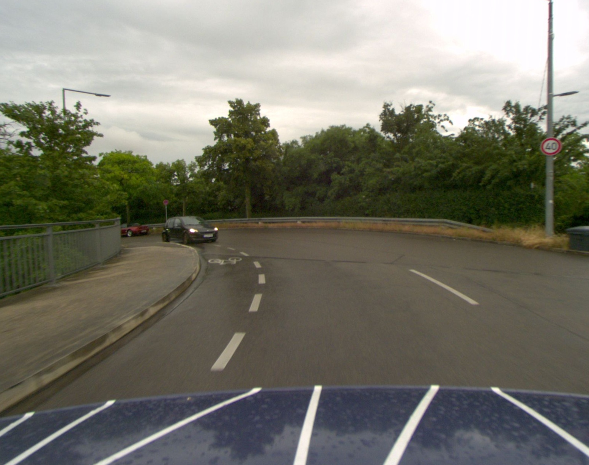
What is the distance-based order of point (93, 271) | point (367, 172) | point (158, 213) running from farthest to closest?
point (158, 213)
point (367, 172)
point (93, 271)

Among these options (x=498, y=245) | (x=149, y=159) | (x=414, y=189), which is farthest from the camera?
(x=149, y=159)

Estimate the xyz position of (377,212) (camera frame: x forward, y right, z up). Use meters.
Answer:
(23.28, 5.79, 1.43)

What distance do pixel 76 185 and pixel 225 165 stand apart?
18.7m

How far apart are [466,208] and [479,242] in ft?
14.1

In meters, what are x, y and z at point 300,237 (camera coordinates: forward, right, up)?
(18.85, 0.40, -0.26)

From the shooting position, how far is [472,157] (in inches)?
677

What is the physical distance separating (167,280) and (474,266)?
7.83 meters

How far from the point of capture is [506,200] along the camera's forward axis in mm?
14628

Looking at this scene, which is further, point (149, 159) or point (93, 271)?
point (149, 159)

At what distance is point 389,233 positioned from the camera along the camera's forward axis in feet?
60.4

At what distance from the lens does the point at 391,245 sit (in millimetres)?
13760

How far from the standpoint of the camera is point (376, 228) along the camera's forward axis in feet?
64.1

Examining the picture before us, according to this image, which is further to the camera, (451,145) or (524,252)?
(451,145)

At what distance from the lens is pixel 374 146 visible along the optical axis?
27.5 meters

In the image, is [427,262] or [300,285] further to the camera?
[427,262]

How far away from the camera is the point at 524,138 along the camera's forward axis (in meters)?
15.2

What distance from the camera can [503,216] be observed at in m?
14.8

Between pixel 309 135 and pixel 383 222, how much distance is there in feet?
41.4

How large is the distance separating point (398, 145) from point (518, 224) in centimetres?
1281

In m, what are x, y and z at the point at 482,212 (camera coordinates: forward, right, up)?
(16.16, 9.24, 0.98)

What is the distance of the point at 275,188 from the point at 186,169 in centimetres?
902

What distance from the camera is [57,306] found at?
6.14m
